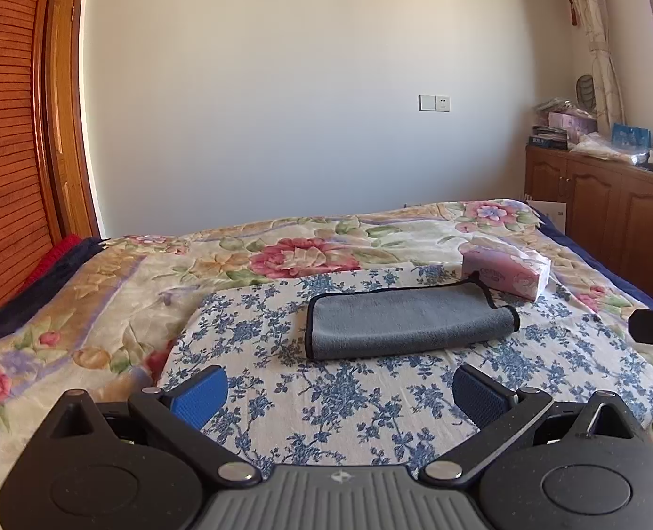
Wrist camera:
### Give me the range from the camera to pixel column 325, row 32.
1.44 metres

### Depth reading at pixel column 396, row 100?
1.59 metres

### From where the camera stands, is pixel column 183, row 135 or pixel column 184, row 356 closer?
Pixel column 184, row 356

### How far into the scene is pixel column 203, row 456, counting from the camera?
0.06 metres

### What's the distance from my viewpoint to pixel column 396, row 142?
1.67 metres

